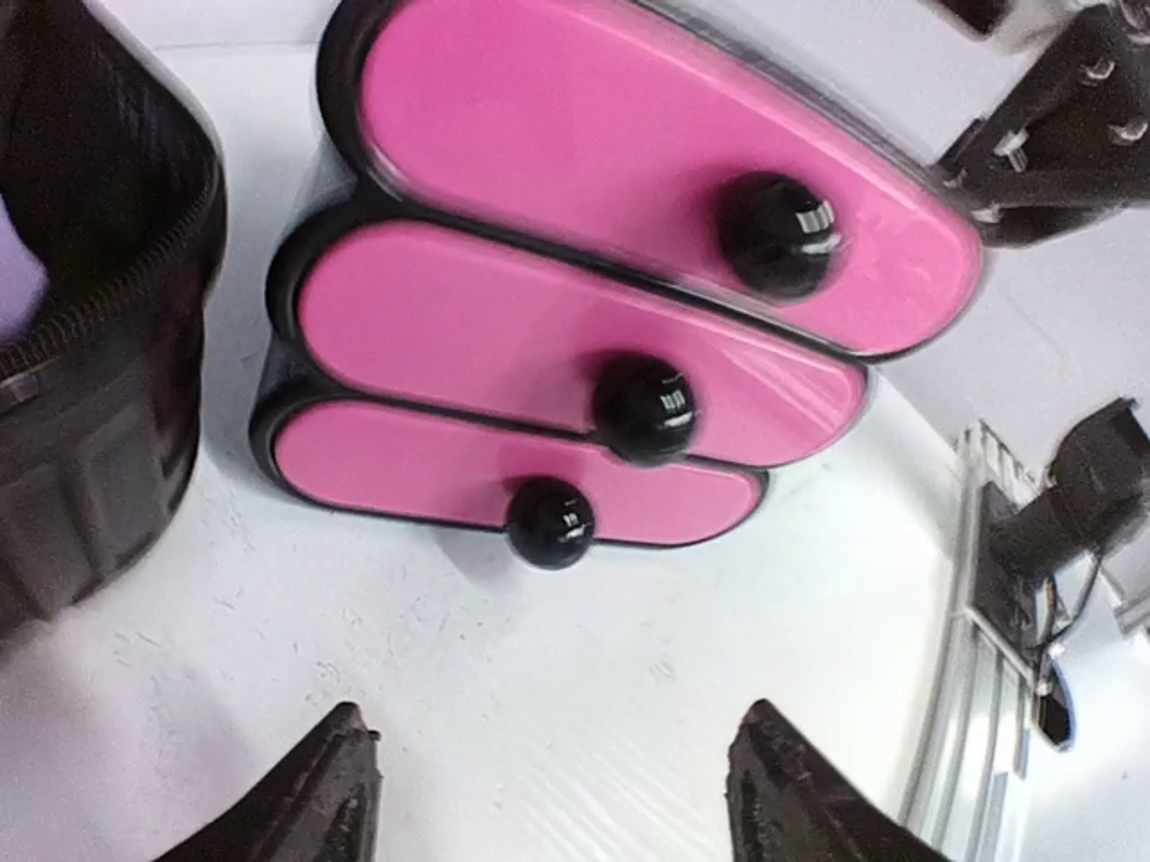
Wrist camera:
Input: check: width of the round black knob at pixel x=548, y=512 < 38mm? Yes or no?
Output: yes
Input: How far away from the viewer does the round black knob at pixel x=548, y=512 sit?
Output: 189mm
